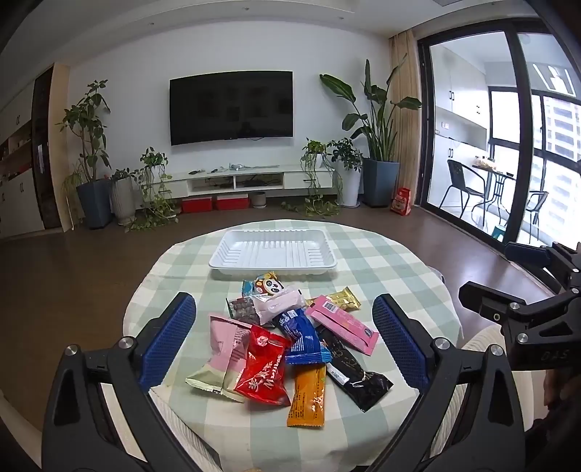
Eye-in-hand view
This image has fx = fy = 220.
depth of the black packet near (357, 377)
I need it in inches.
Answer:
9.0 in.
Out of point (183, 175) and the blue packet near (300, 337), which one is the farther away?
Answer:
Point (183, 175).
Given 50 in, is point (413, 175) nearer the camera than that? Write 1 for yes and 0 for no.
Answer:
0
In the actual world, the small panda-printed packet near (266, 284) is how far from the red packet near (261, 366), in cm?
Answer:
17.5 cm.
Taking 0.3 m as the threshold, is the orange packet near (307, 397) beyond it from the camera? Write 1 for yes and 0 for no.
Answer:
0
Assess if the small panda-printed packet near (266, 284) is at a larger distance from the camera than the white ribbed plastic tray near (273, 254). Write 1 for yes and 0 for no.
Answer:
0
